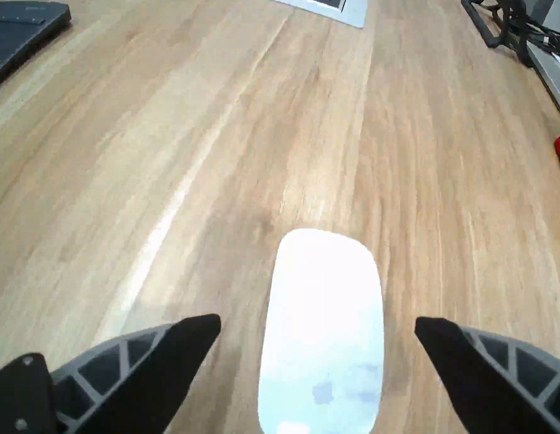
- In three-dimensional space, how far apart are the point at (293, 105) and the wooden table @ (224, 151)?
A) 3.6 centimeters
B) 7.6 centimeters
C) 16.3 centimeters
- B)
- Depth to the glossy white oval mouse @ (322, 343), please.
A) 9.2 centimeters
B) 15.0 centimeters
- B)
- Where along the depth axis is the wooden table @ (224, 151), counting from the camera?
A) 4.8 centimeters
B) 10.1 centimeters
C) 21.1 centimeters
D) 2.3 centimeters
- C)
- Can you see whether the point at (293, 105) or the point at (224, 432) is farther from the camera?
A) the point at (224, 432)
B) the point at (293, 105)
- B)
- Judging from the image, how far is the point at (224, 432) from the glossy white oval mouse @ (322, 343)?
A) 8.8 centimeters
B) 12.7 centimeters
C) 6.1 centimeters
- C)
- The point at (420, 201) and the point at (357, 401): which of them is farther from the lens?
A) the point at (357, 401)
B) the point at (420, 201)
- B)
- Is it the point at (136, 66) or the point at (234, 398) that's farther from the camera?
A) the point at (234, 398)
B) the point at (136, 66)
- B)
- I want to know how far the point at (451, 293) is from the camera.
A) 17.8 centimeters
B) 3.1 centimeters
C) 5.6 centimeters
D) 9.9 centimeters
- A)
